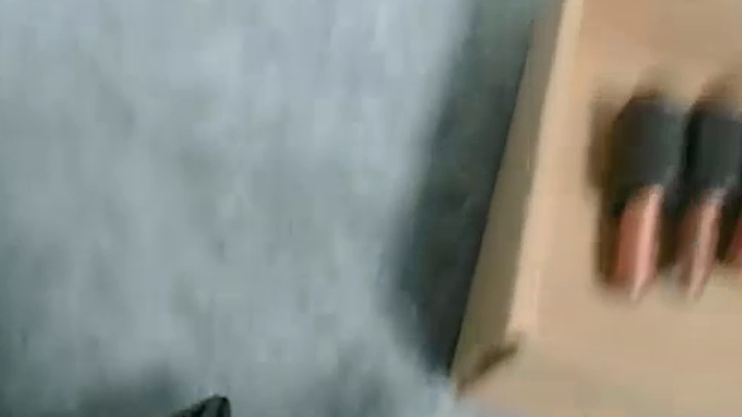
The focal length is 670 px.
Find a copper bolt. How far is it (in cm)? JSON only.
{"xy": [641, 221], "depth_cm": 18.3}
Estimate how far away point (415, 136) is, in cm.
20.2
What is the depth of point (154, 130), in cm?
19.3
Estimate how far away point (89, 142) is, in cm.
19.0
